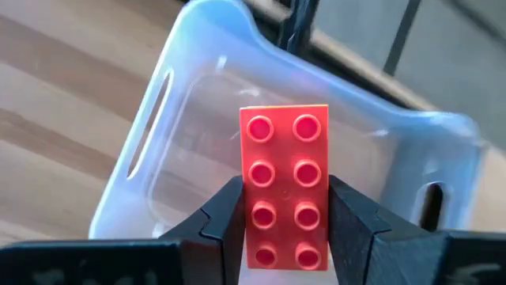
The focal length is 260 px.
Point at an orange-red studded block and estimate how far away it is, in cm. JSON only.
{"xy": [285, 158], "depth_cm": 9.3}
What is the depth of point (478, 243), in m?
0.036
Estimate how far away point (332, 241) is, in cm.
8.5
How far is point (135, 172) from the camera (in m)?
0.182
